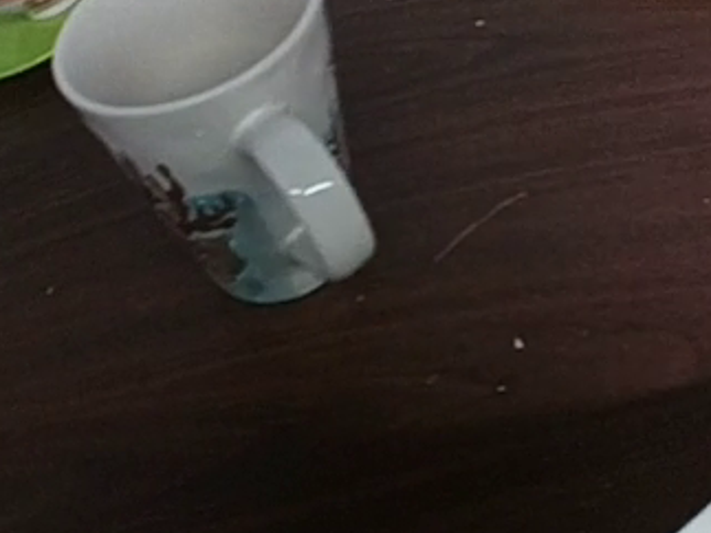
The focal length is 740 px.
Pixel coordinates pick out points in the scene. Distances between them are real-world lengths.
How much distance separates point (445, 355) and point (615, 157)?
134 millimetres

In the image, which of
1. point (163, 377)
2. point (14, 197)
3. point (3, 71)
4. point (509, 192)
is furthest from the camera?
point (3, 71)

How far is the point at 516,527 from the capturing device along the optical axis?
0.264m

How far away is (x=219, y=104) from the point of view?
0.213m

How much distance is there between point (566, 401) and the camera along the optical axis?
286mm

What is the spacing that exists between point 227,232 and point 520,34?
22.0 centimetres

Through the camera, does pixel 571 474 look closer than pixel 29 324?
Yes

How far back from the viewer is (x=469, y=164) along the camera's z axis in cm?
35.4

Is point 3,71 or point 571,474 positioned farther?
point 3,71

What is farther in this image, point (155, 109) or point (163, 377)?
point (163, 377)

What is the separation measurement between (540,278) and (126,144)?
18.2cm

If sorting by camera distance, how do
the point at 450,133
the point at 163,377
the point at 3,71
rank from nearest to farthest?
1. the point at 163,377
2. the point at 450,133
3. the point at 3,71

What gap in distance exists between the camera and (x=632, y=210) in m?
0.328

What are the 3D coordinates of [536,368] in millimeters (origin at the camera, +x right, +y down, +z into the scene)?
(74, 41, 296)

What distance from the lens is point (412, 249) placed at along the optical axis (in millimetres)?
334

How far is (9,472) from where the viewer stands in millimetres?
310

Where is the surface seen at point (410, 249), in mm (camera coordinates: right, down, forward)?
(25, -7, 334)

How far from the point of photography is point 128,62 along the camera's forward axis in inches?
10.53

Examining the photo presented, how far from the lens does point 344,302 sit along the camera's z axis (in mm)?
325

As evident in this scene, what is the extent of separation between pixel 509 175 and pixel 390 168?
57 mm

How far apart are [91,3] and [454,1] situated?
236 mm

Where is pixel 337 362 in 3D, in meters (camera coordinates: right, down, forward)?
(-0.007, 0.040, 0.311)

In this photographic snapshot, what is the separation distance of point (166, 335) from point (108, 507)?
0.082m
